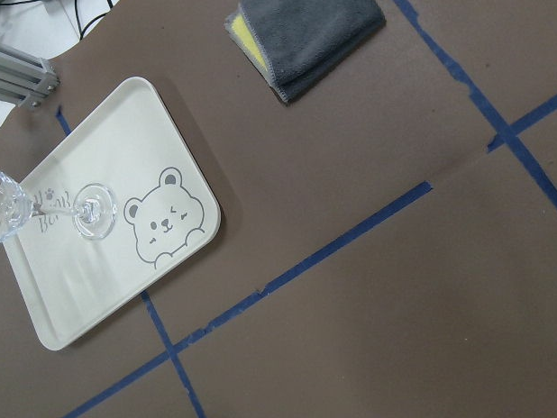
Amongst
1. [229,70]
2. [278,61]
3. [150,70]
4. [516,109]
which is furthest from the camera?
[150,70]

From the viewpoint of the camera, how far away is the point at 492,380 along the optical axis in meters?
0.334

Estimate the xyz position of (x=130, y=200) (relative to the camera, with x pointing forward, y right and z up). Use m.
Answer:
(0.494, -0.175, 0.010)

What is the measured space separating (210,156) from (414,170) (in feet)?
0.699

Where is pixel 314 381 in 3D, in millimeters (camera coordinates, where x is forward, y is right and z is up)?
(394, 34, -163)

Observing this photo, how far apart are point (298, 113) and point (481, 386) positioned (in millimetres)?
291

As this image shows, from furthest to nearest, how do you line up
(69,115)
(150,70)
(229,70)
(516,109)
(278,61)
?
(69,115) > (150,70) > (229,70) > (278,61) > (516,109)

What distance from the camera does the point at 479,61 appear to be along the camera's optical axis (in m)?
0.350

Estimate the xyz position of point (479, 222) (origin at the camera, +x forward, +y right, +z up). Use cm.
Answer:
(34.4, 16.7, -1.2)

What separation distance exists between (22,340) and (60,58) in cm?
38.1

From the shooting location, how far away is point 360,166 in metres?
0.386

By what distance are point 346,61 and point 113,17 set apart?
1.033ft

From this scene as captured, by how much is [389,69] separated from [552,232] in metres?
0.192

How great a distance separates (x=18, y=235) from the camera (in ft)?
1.870

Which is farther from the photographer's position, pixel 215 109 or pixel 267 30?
pixel 215 109

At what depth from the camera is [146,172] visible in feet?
1.594

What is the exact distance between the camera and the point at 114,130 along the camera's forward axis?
1.668 ft

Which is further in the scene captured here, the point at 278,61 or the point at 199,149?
the point at 199,149

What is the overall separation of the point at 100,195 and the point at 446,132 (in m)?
0.397

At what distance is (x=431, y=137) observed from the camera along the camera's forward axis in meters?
0.362

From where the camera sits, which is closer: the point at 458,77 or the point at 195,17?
the point at 458,77

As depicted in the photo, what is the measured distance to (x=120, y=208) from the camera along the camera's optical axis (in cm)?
49.9

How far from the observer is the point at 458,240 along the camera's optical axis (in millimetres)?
350
